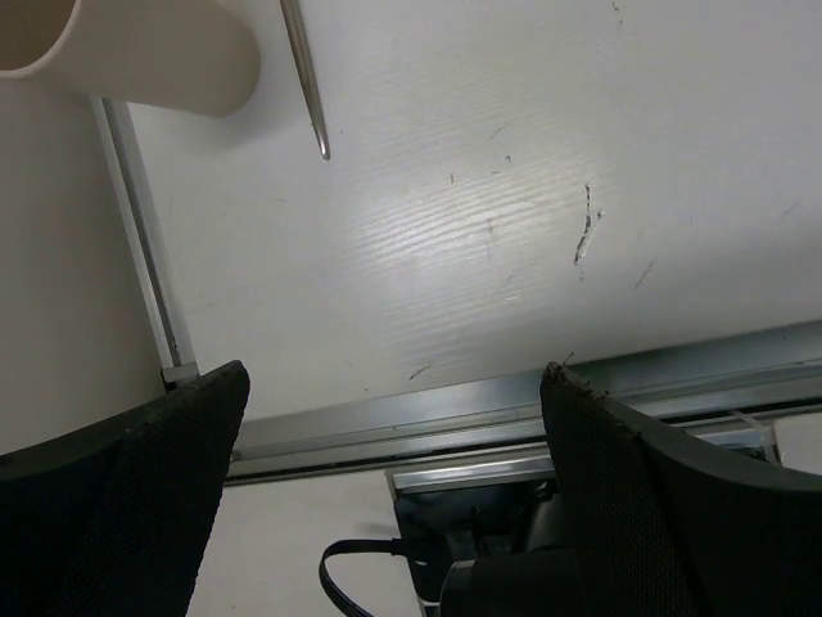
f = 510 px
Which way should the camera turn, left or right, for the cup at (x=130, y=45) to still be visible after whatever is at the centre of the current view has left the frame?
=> Left.
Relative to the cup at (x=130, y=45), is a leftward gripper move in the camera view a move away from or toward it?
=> Toward.
